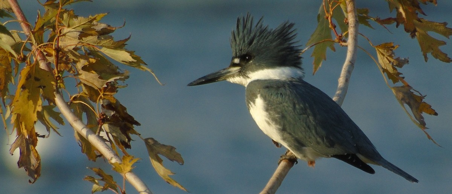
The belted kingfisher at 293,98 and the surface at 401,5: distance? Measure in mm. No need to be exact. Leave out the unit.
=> 151
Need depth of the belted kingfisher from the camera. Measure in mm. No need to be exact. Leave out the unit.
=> 835
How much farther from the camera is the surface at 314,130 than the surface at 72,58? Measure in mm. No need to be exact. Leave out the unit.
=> 179
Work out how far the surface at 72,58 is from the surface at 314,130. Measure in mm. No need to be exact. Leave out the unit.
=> 294
